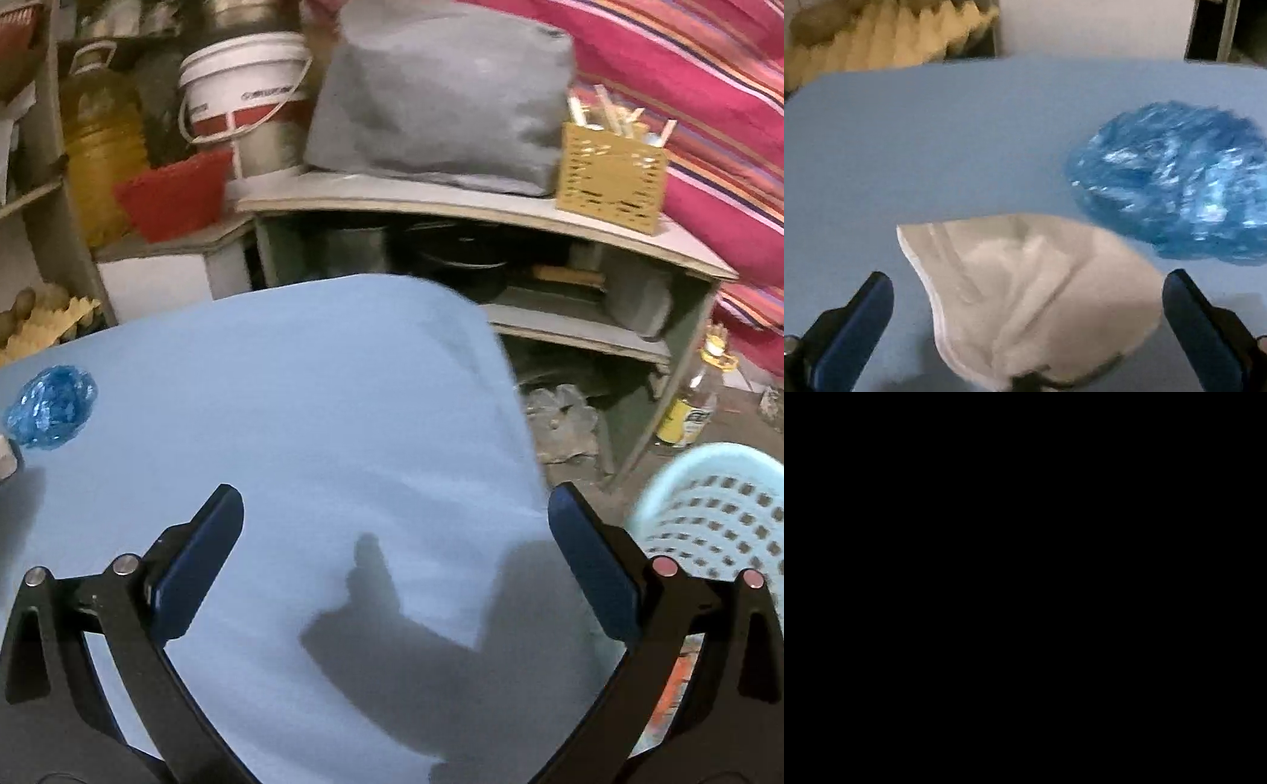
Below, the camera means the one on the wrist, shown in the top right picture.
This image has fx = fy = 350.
the crumpled blue plastic cover seen at x=1183, y=182 distance from viewpoint: 143 mm.
distance camera to the blue table seen at x=852, y=162: 205 mm.
the crumpled white face mask seen at x=1031, y=294 / the spot at pixel x=907, y=133 distance: 147 mm.
nearer of the spot at pixel x=886, y=52 and the spot at pixel x=1042, y=352: The spot at pixel x=1042, y=352.
the crumpled blue plastic cover seen at x=1183, y=182–the spot at pixel x=1042, y=352 distance: 92 mm.
the crumpled white face mask seen at x=1031, y=294 distance to camera: 118 mm.
the spot at pixel x=1238, y=259 camera distance: 145 mm.
dist the spot at pixel x=886, y=52 to the blue table seen at x=852, y=162: 263 mm.
